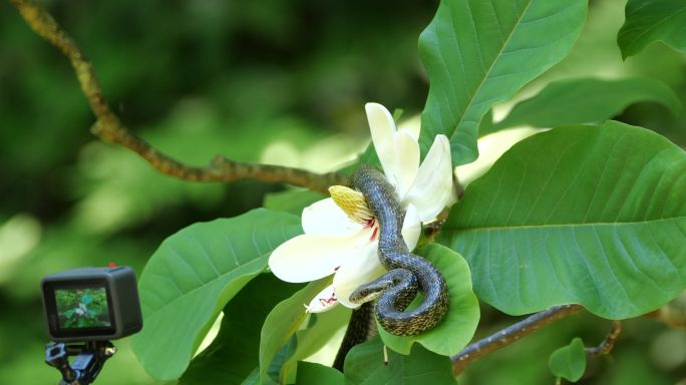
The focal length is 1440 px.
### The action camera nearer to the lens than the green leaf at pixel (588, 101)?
Yes

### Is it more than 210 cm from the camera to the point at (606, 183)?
No

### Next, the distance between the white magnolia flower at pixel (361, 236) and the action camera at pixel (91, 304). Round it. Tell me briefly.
That's roughly 22 cm.

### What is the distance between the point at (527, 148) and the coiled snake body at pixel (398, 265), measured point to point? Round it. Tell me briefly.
Just about 15 cm.

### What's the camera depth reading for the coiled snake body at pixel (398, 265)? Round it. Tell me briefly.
It's about 105 cm away.

